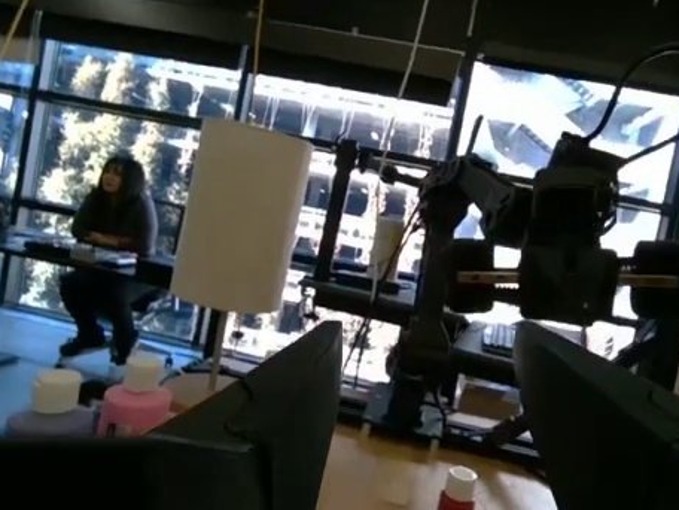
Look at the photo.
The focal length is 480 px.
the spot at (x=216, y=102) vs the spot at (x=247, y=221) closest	the spot at (x=247, y=221)
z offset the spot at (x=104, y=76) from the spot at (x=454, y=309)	3.39 m
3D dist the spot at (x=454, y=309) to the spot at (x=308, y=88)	3.37 m
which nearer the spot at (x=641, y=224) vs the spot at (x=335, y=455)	the spot at (x=335, y=455)
